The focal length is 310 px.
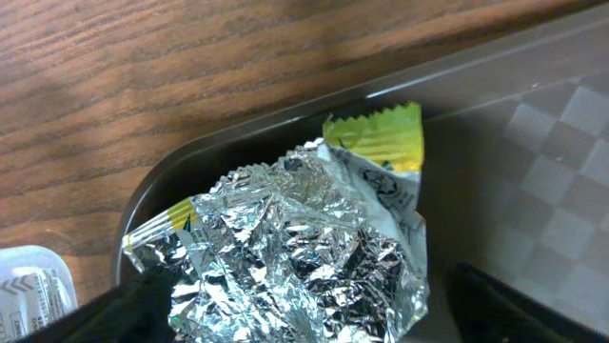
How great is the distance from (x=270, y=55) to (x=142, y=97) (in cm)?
5.7

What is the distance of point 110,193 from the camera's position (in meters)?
0.13

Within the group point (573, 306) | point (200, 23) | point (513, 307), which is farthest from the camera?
point (200, 23)

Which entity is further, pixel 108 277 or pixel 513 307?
pixel 108 277

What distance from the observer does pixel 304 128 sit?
0.340ft

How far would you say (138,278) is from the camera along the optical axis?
84mm

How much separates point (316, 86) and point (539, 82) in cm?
7.3

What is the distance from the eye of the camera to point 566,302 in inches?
3.77

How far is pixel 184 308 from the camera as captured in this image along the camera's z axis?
8.6 cm

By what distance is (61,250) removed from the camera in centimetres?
12.9

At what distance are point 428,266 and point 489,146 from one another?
4.5 centimetres

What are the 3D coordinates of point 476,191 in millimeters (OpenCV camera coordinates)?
(56, 6, 102)

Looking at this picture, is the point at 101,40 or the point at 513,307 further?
the point at 101,40

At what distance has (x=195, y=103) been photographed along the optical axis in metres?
0.12

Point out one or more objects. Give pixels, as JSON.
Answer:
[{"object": "small white packet", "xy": [24, 280]}, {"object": "crumpled silver foil wrapper", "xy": [304, 249]}]

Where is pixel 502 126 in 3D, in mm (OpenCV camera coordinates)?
(65, -15, 101)

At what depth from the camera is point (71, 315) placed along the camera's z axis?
65mm

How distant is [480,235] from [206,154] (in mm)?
96
